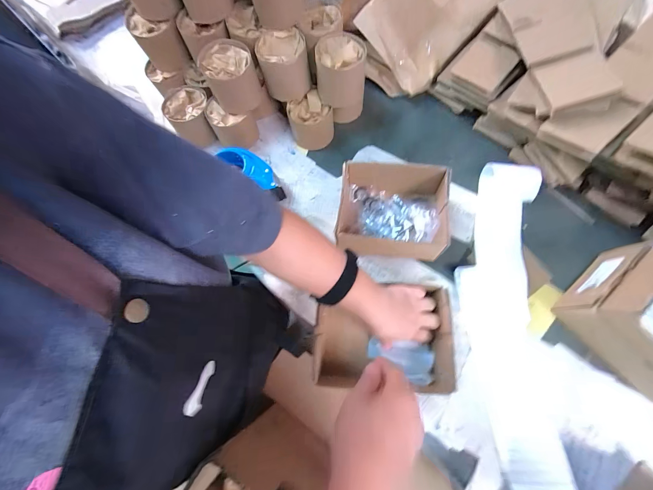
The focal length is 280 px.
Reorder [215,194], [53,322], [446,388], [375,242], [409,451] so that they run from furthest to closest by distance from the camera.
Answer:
1. [375,242]
2. [446,388]
3. [215,194]
4. [409,451]
5. [53,322]

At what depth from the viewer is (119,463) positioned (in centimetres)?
15.8

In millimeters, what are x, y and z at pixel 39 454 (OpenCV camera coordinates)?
(-144, 105, 142)

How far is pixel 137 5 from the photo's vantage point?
53.4cm

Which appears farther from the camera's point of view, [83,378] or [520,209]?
[520,209]

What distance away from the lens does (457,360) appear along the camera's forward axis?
0.481 meters

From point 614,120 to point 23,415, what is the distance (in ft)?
2.434

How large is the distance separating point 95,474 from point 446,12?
958mm

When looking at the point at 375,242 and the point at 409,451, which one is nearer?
the point at 409,451

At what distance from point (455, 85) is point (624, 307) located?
1.602 feet

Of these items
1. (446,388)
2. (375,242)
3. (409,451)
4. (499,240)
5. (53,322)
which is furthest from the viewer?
(499,240)

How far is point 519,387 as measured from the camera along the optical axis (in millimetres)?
454

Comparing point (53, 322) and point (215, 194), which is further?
point (215, 194)

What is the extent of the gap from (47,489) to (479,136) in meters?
0.743

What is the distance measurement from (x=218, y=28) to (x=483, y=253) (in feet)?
2.172

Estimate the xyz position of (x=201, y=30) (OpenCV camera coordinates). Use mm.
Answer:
(-244, -418, 552)

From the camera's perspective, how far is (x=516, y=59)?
557mm

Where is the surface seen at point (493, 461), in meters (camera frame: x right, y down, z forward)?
(0.251, 0.324, 0.423)

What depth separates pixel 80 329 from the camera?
6.07 inches

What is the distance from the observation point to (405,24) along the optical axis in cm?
74.7

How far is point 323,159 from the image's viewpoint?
622mm

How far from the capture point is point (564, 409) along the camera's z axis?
1.443ft

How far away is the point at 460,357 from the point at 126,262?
49.9 cm
